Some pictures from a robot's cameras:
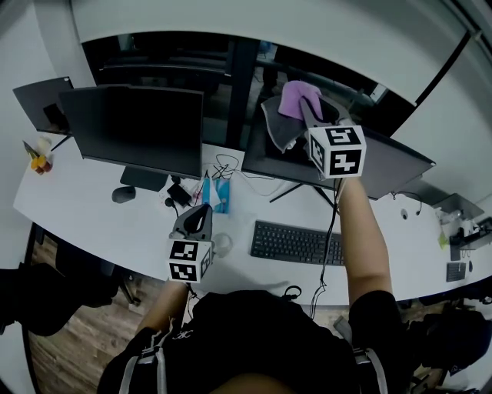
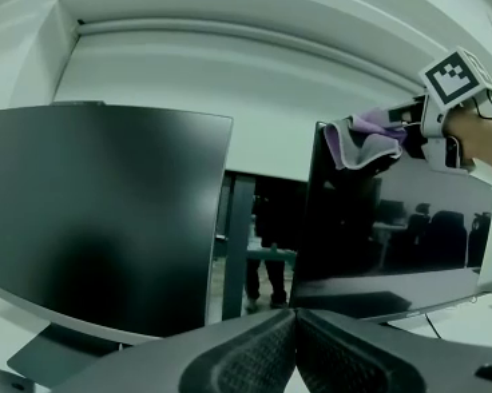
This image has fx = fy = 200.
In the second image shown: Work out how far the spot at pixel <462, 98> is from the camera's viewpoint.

about 0.14 meters

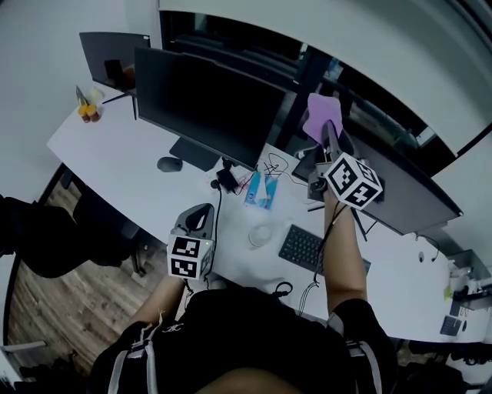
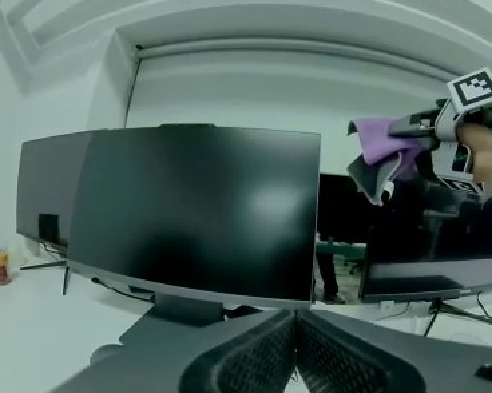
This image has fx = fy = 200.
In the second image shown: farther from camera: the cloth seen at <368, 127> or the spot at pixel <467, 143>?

the cloth seen at <368, 127>

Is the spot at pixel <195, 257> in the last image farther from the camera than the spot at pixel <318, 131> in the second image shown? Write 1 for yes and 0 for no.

1

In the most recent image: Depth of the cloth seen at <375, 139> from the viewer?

about 0.29 meters

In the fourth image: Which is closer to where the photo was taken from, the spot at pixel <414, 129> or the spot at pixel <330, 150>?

the spot at pixel <414, 129>

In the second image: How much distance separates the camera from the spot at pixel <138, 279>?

about 0.25 meters

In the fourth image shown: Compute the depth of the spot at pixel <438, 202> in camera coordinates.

about 0.32 meters

